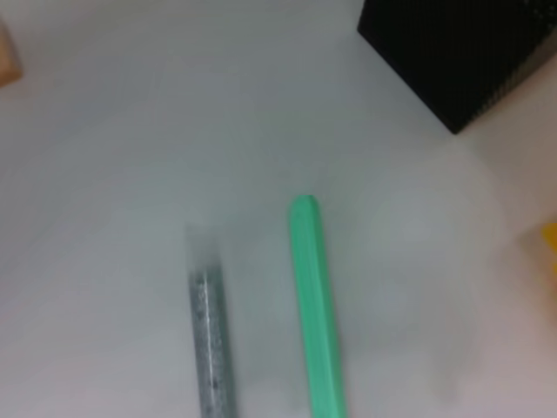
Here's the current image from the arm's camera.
Pixel 173,345 appears at a camera distance of 8.9 inches.
The estimated depth of pixel 486,216 from the camera is 9.5 inches.
distance from pixel 486,216 to pixel 117,204 is roughly 6.6 inches
